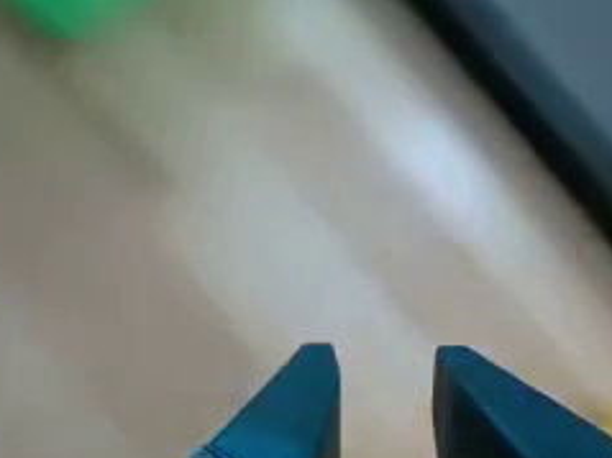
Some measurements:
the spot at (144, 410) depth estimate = 21 centimeters
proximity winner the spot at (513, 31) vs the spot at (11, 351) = the spot at (11, 351)
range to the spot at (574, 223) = 30 centimeters
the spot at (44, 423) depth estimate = 20 centimeters
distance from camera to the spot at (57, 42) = 24 centimeters
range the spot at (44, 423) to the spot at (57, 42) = 11 centimeters
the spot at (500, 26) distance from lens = 31 centimeters
